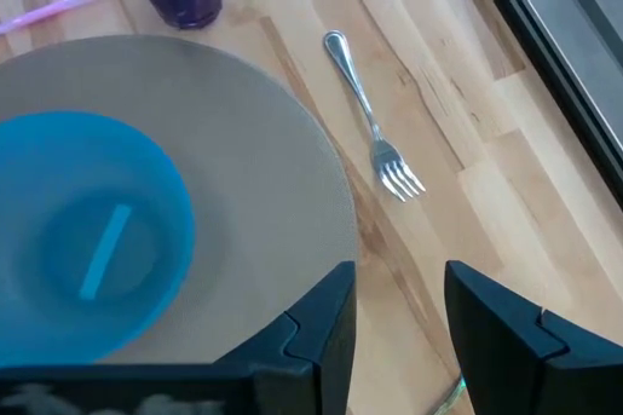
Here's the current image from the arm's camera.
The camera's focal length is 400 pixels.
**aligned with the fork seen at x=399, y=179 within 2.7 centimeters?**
no

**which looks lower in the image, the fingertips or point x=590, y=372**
point x=590, y=372

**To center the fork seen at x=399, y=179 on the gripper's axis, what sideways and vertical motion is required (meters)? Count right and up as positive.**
[0.016, -0.041]

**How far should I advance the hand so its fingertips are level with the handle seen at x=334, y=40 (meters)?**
0.324

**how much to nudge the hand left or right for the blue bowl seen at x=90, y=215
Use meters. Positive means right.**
-0.236

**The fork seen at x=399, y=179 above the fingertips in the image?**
yes

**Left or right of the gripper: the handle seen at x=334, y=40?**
left

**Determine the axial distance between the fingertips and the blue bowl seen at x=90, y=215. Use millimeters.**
197

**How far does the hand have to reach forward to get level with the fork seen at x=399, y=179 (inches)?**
10.0

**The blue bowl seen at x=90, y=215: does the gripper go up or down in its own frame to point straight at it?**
down

